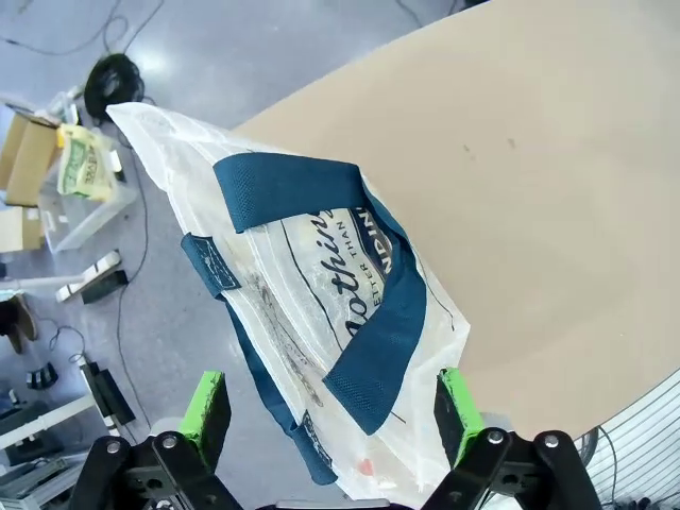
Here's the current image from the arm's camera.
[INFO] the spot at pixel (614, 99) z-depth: 0.39 metres.
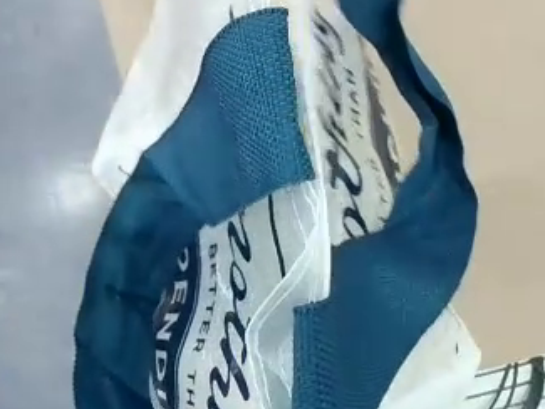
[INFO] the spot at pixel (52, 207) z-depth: 1.58 metres.
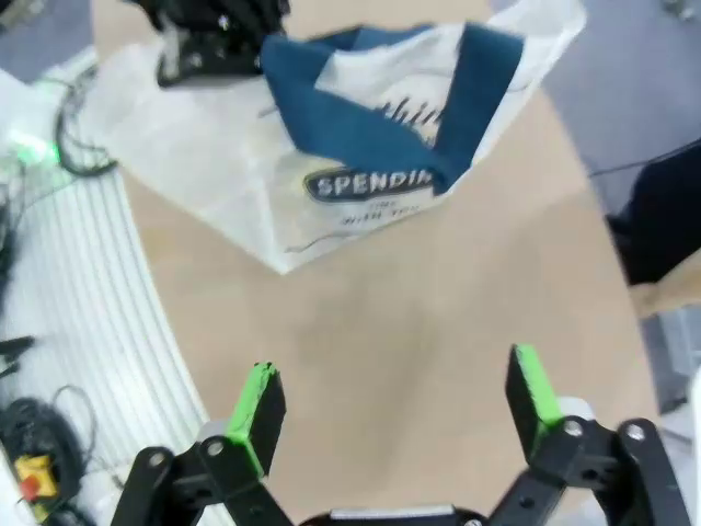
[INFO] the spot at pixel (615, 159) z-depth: 1.42 metres.
